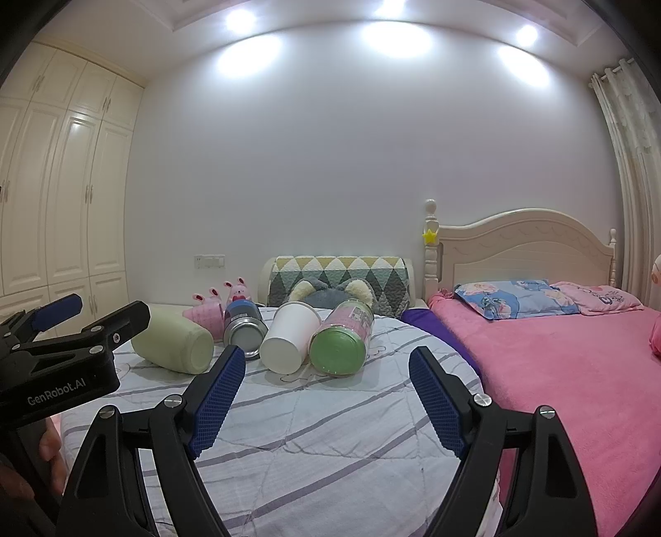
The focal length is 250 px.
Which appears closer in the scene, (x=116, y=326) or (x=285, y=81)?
(x=116, y=326)

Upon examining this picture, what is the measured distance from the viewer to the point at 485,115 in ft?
3.542

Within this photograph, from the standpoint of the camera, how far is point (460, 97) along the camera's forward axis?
1087 millimetres

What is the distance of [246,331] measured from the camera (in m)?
0.327

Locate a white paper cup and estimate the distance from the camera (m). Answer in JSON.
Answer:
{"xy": [290, 338], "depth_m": 0.288}

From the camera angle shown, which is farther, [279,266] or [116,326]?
[279,266]

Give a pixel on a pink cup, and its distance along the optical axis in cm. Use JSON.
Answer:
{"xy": [204, 315], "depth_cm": 38.0}

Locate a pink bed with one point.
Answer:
(558, 364)

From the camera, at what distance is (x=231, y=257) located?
1.471 m

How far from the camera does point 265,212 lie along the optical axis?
1.389 meters

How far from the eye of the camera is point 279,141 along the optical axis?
4.293ft

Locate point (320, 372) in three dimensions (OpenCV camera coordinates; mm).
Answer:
(-7, 108, 297)

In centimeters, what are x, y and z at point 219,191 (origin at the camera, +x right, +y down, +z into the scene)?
(-66.1, -56.9, 141.6)

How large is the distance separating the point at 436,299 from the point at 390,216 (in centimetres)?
49.3

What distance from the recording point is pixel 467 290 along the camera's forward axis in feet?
3.615

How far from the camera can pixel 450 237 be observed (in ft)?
3.938

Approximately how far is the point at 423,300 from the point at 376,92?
123.5 cm

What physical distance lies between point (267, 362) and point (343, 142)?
51.58 inches

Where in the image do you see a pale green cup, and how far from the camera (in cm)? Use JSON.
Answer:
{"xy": [174, 343], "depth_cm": 25.7}

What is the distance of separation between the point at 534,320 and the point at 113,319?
3.924ft

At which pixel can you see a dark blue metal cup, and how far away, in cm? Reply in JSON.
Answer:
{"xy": [244, 329], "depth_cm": 32.6}

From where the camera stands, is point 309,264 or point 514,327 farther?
point 309,264
